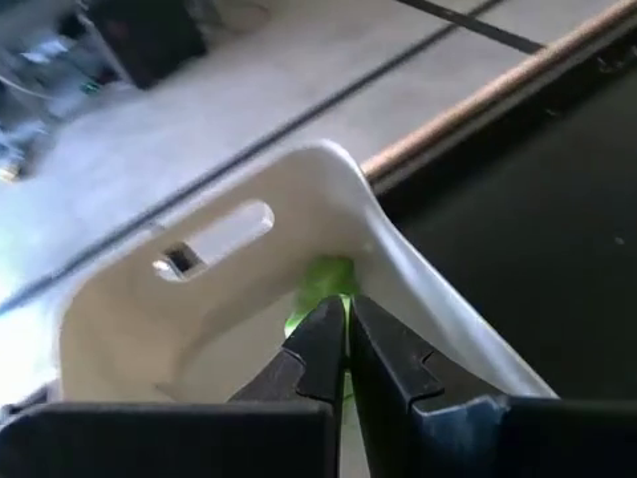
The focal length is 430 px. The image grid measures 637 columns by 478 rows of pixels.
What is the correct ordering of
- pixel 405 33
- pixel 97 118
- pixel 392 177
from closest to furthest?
pixel 392 177 → pixel 405 33 → pixel 97 118

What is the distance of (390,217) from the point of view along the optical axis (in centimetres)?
25.0

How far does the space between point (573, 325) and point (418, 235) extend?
3.39 inches

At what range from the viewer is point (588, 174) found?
0.762 ft

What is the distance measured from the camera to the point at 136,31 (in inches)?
87.94

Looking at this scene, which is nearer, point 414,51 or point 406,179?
point 406,179

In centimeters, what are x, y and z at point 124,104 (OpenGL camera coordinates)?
(-108.2, 74.8, -236.1)

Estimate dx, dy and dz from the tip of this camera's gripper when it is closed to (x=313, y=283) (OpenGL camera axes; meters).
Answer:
(-0.010, -0.003, -0.110)

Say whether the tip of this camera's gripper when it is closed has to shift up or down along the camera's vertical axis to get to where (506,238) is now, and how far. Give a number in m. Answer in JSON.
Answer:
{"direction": "up", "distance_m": 0.020}

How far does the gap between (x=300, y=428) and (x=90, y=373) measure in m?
0.157

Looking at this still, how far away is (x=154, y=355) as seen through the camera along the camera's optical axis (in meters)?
0.201

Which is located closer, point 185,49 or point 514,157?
point 514,157

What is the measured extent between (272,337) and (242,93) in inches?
79.06

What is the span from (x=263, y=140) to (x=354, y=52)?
0.633 m

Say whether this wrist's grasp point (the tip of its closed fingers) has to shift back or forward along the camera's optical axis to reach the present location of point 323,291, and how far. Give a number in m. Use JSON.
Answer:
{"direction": "forward", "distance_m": 0.106}

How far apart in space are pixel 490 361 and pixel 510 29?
6.451 feet

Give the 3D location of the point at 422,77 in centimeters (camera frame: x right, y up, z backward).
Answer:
(41.5, 64.4, -173.0)

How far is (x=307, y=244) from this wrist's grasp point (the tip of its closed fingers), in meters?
0.109

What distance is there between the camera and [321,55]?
6.733 feet

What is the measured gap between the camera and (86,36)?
238.2 cm

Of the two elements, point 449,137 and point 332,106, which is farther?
point 332,106

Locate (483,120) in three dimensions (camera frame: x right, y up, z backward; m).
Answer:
(0.097, 0.070, -0.256)

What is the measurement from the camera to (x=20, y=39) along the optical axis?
233.1cm

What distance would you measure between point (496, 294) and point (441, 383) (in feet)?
0.517

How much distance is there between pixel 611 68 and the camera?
27.3 cm

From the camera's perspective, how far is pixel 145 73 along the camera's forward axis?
2.380m

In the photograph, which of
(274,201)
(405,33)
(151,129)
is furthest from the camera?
(151,129)
